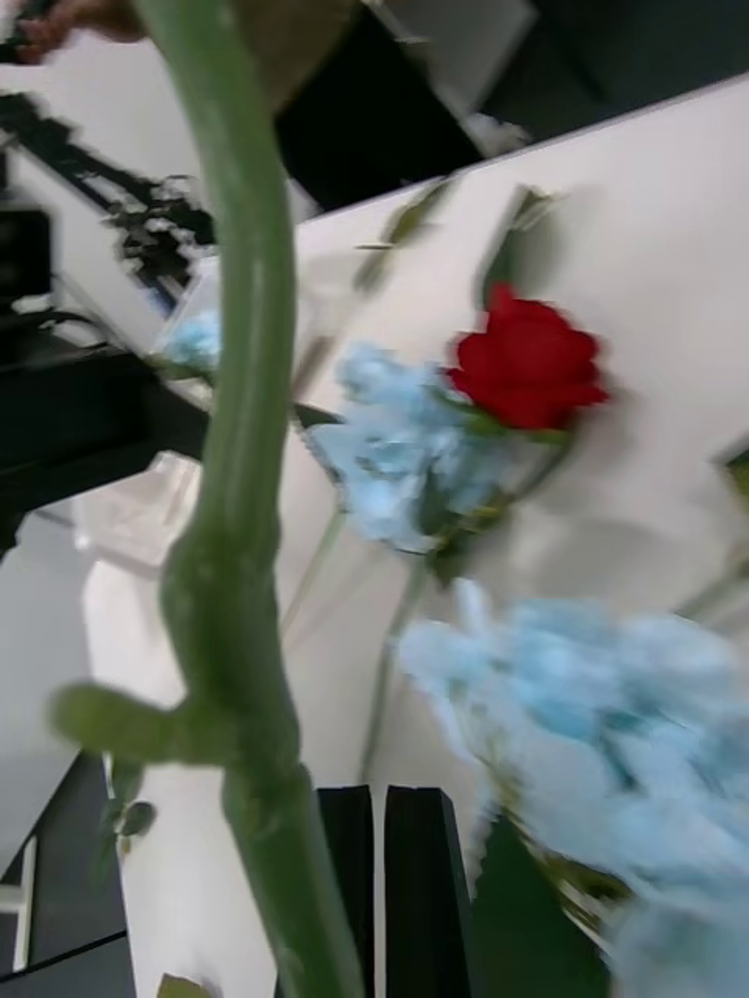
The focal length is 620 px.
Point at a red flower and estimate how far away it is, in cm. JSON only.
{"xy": [523, 365], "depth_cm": 32.2}
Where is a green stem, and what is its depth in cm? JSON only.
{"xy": [420, 573], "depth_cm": 39.5}
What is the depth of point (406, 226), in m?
0.635
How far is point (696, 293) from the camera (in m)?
0.323
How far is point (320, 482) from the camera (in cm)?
55.4
